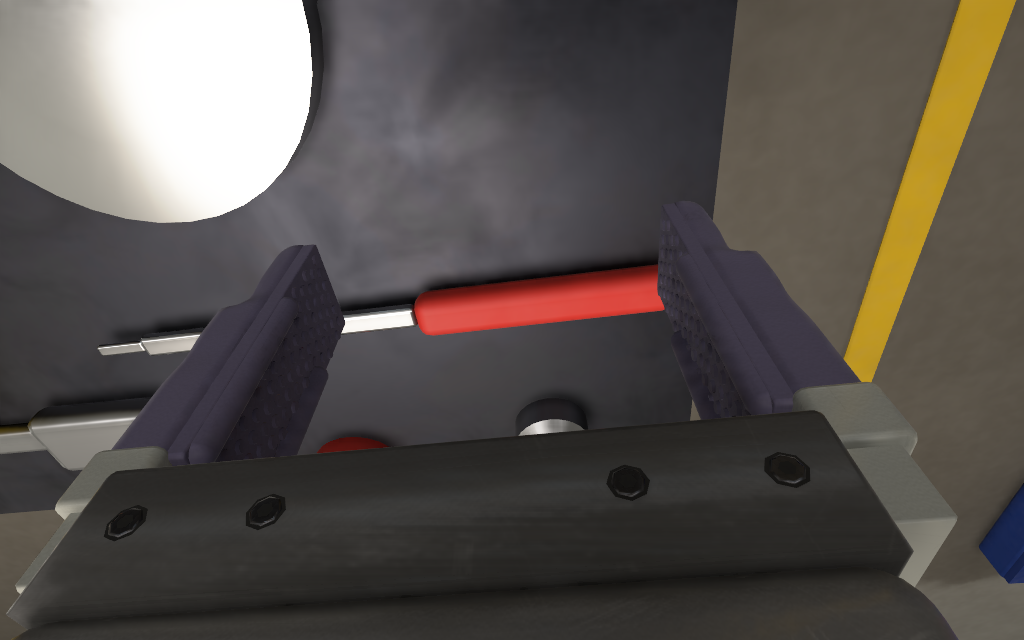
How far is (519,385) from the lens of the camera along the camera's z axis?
0.360m

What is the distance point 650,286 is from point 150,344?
298 millimetres

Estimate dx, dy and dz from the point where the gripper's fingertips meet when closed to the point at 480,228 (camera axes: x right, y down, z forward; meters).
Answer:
(-0.012, -0.035, 0.138)

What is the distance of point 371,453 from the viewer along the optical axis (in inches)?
2.71

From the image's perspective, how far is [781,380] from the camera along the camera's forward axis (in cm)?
8.4

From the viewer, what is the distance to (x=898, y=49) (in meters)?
1.009

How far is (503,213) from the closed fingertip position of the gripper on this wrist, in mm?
140

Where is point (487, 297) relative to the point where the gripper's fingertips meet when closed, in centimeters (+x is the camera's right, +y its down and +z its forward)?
(-0.8, 0.3, 14.5)

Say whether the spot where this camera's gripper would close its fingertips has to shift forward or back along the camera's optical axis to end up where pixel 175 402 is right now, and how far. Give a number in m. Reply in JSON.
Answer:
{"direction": "back", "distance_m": 0.056}

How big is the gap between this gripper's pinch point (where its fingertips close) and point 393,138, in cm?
14.2

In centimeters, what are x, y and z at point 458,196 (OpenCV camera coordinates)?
(-2.8, -6.5, 28.0)

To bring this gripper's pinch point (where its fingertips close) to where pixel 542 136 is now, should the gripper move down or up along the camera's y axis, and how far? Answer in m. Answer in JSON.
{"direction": "up", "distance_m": 0.076}

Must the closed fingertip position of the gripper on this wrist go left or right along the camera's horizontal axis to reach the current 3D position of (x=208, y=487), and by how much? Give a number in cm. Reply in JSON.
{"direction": "left", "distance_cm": 3.3}

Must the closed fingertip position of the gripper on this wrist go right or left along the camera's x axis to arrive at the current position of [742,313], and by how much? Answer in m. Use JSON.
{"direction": "right", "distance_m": 0.049}

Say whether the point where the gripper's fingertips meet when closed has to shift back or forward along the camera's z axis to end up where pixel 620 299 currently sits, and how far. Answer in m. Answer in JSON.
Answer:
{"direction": "forward", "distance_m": 0.142}

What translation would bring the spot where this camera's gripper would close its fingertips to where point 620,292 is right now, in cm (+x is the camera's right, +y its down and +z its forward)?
(6.6, 0.0, 14.0)

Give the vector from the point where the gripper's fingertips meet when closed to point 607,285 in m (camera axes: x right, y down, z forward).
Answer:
(0.059, -0.004, 0.140)

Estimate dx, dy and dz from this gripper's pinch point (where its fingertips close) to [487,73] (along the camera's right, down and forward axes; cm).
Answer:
(-0.6, -9.9, 9.2)

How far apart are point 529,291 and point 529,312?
0.041 feet

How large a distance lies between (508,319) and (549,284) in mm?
31
